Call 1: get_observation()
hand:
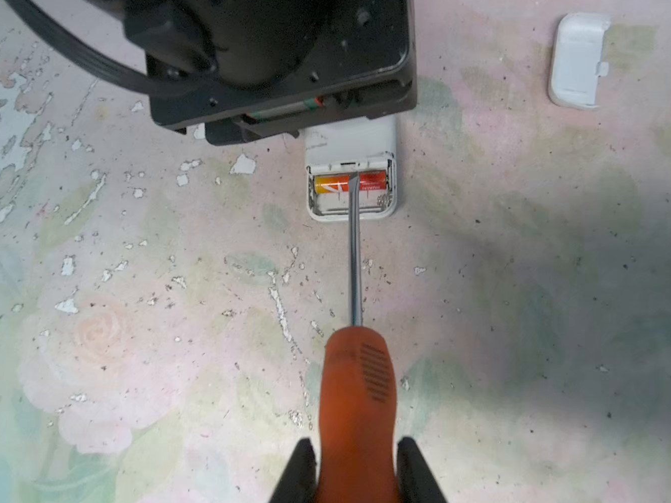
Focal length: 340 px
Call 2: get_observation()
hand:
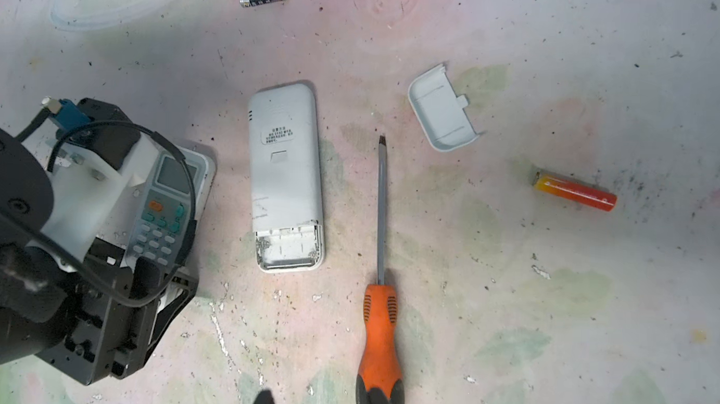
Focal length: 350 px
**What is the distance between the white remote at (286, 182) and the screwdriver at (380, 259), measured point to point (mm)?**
distance from the white remote at (286, 182) to the screwdriver at (380, 259) is roughly 86 mm

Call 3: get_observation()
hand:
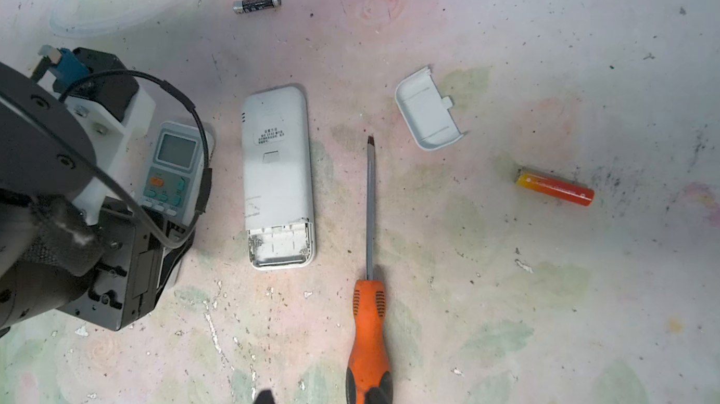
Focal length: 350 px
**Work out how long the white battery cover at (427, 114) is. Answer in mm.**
The overall length of the white battery cover at (427, 114) works out to 57 mm.

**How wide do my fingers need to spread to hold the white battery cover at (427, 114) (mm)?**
The estimated width of the white battery cover at (427, 114) is 34 mm.

